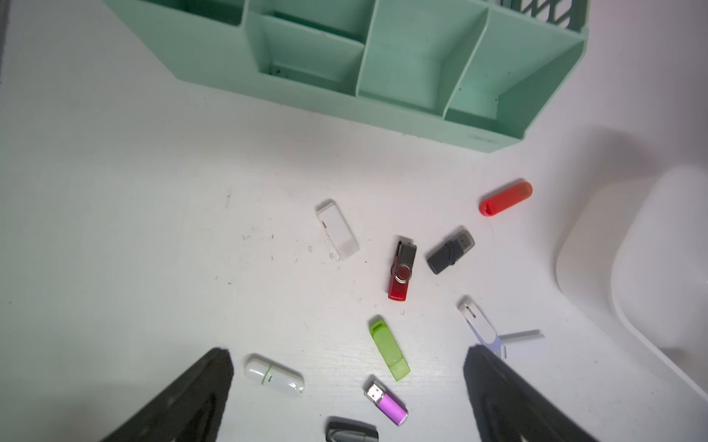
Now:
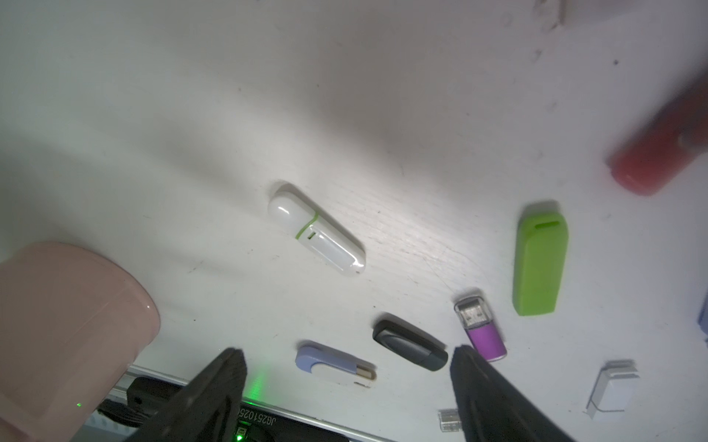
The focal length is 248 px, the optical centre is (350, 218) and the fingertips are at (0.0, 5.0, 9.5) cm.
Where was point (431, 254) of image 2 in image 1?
[337, 364]
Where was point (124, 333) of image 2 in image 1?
out of view
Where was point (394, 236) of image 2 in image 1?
[315, 361]
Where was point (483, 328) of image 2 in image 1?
[384, 399]
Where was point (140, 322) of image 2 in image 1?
out of view
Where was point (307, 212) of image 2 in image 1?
[265, 365]
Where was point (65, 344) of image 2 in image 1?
out of view
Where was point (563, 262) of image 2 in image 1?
[395, 341]
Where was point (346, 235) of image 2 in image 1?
[289, 371]
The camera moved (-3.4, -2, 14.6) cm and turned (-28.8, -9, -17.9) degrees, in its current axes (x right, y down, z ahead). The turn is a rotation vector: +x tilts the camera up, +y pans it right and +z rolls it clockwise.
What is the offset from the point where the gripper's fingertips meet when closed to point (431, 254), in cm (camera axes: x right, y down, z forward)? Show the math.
In image 1: (337, 364)
Lens distortion: small
Without the rotation = (337, 364) rotated by (28.8, 9, 17.9) degrees = (355, 223)
Parallax in x = 355 - 431 = -76 px
Pixels from centre = 355 - 350 = 5 px
Depth = (focal length * move right - pixels from centre * move ahead) / parallax = (248 * (-3.4) - 5 * 14.6) / (-76) = (-843.2 - 73) / (-76) = -916.2 / (-76) = 12.1 cm
Right of the camera ~ 3.9 cm
Down from the camera ~ 1.6 cm
From the fingertips = (right, down, depth) - fingertips = (3.9, 1.6, 12.1) - (0.0, 5.0, 9.5) = (3.9, -3.4, 2.6) cm
Would closing now pinch that exact spot? no
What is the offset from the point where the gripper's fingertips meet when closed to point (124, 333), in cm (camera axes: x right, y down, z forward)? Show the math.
In image 1: out of view, so can't triangulate
Depth ~ 14.5 cm
Right of the camera ~ -13.3 cm
Down from the camera ~ 6.3 cm
From the fingertips = (right, down, depth) - fingertips = (-13.3, 6.3, 14.5) - (0.0, 5.0, 9.5) = (-13.3, 1.3, 5.0) cm
Would closing now pinch that exact spot? no
